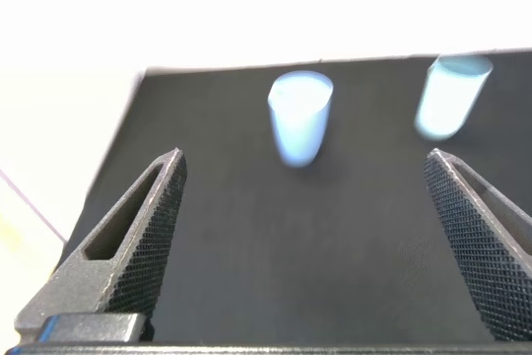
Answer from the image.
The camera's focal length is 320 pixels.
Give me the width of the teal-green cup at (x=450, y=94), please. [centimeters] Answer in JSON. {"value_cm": 7.4}
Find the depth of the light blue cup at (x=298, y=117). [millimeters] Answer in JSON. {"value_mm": 391}
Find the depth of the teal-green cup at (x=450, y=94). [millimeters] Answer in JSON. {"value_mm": 430}
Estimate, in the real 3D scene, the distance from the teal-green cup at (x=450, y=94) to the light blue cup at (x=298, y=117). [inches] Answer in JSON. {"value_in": 8.6}
